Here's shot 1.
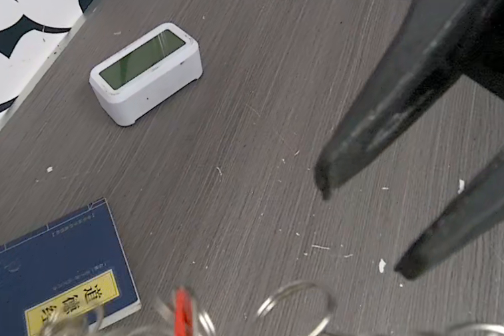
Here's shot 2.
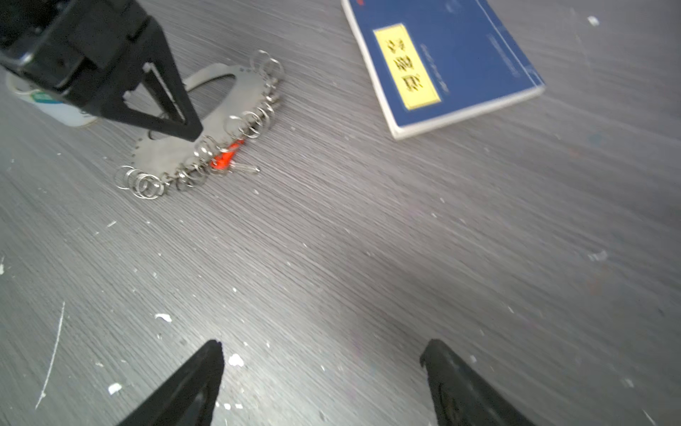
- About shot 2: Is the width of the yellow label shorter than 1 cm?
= no
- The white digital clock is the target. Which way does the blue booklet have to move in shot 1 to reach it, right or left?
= right
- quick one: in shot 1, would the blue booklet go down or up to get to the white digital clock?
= up
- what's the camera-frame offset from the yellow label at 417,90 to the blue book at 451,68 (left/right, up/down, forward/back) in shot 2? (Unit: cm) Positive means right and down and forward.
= (3.2, -2.1, 0.4)
